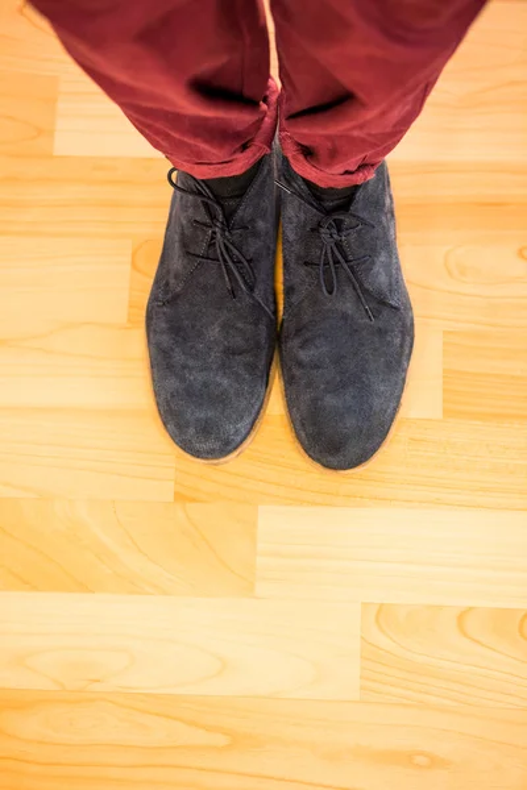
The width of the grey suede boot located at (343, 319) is 10.0 cm.
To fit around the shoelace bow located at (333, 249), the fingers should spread 5.7 cm.
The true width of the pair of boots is 20.4 cm.
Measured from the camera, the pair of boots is 90.7 cm away.
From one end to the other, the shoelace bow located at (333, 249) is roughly 12.5 cm.
